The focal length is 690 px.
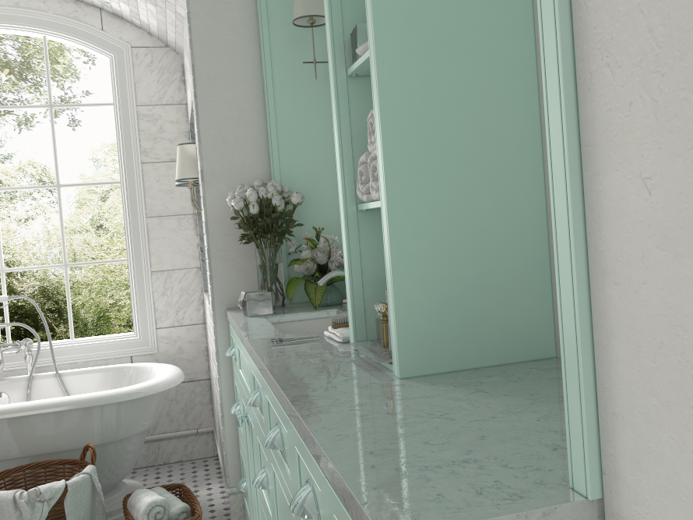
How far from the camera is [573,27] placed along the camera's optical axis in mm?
900

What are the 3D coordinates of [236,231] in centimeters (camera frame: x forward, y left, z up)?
(359, 57, 15)

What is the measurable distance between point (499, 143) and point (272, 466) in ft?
3.82

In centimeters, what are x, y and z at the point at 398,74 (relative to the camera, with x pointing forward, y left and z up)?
(170, -13, 46)

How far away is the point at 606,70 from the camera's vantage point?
84 cm

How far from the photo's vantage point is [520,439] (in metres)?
1.20

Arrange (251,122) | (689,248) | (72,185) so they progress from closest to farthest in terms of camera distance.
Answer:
(689,248) < (251,122) < (72,185)

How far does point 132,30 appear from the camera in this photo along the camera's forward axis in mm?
4581

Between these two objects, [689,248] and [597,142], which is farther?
[597,142]

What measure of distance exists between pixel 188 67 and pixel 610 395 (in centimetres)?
345

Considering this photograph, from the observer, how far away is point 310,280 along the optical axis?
348 cm

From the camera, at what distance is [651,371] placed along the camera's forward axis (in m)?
0.81

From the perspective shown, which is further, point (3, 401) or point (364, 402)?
point (3, 401)

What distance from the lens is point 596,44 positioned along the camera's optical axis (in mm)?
857

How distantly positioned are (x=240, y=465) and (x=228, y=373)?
470 millimetres

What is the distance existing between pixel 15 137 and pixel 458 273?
8854mm

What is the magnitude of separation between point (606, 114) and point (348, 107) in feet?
4.42

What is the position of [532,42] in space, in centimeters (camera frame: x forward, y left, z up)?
(178, -49, 57)

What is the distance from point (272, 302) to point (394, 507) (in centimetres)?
244

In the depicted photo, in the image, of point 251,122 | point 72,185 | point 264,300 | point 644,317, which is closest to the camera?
point 644,317

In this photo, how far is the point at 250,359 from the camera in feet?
8.33

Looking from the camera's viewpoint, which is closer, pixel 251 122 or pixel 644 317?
pixel 644 317

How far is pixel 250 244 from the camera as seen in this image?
3614 mm
